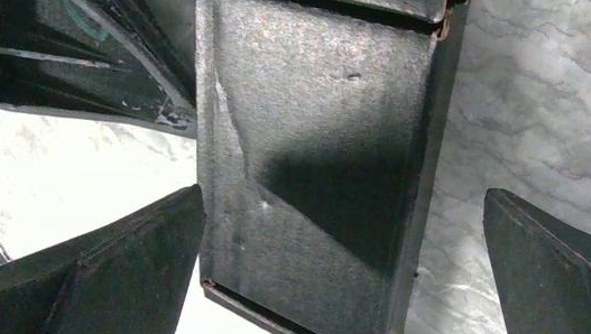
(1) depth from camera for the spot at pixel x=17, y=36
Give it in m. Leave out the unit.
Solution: 0.181
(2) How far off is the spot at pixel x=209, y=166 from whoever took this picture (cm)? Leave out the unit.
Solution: 17.9
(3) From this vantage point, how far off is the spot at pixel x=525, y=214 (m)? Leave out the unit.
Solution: 0.108
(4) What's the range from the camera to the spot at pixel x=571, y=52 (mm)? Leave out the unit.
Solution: 119
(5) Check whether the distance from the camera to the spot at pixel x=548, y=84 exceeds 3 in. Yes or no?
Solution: Yes
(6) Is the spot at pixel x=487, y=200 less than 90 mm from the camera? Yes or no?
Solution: No
